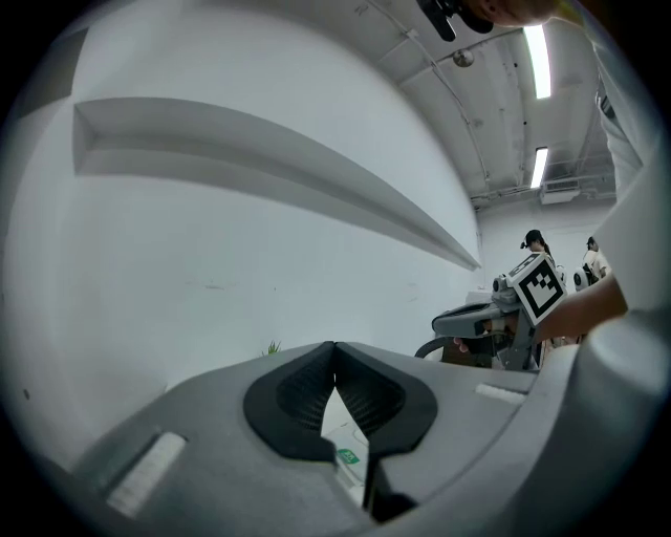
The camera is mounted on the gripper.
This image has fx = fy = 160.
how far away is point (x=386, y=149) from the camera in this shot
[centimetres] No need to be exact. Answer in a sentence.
The range from the camera to point (x=386, y=149) is 65 cm.

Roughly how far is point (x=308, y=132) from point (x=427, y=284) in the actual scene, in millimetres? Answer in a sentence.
The real-world distance between point (x=308, y=132) and point (x=427, y=284) is approximately 1258 mm.

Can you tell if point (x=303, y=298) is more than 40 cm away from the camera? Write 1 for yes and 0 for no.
1

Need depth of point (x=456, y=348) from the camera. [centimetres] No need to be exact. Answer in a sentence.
Measured from the camera, point (x=456, y=348) is 95 cm away.

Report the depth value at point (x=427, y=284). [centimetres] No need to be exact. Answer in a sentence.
Looking through the camera, point (x=427, y=284) is about 117 cm away.

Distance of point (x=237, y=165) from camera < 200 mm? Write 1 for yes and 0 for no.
0

